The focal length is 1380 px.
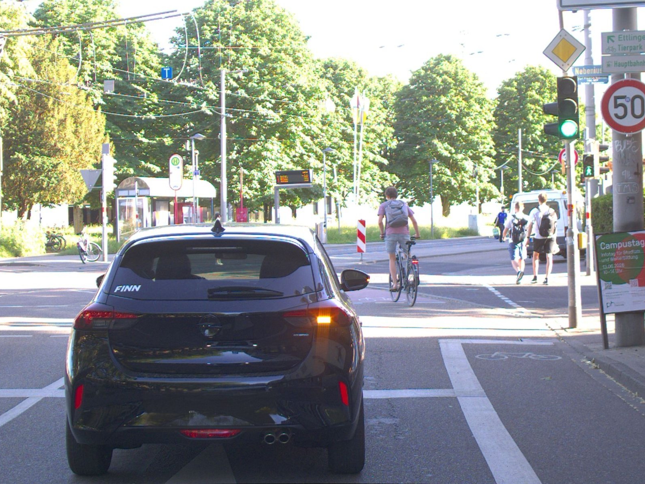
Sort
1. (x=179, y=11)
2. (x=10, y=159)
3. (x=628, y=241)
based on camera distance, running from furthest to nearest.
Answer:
(x=10, y=159) > (x=179, y=11) > (x=628, y=241)

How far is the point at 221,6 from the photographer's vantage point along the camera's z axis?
72.4 meters

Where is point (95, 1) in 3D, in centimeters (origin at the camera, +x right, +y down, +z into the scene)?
(-1205, -1265, 7302)

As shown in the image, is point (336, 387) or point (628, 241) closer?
point (336, 387)

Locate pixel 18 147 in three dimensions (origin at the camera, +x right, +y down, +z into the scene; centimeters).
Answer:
(-1359, -420, 6156)

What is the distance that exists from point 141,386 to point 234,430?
542 mm

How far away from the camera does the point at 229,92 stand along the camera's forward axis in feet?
231

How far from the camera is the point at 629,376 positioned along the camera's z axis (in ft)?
40.8

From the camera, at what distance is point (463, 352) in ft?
49.8

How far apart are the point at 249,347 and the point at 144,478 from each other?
0.99 m

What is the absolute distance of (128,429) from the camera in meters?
7.35

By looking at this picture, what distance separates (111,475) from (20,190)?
55.5m

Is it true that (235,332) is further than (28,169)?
No

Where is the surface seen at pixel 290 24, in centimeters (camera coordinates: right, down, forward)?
(-169, -1142, 7294)

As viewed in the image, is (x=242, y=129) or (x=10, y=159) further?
(x=242, y=129)

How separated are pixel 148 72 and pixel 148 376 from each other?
73449mm

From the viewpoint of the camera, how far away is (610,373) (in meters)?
13.2

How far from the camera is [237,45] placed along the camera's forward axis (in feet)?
233

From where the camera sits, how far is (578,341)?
1682cm

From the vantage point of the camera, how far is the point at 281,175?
242 feet

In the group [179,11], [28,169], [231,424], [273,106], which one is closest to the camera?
[231,424]

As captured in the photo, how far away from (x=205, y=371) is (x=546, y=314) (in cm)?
1428

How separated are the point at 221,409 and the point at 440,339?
32.1 feet
